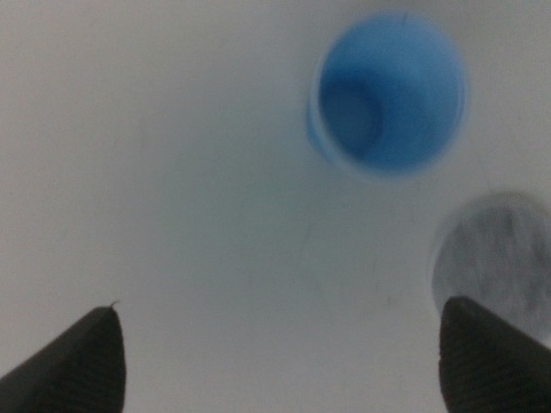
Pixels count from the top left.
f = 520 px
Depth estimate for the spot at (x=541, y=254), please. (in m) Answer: around 0.314 m
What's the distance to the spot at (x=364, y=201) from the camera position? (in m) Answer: around 0.303 m
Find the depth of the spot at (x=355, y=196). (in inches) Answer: around 11.9 in
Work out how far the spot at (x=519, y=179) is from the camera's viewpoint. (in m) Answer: around 0.313 m
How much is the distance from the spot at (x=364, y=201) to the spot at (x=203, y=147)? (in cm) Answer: around 9.8 cm
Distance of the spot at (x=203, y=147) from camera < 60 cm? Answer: yes
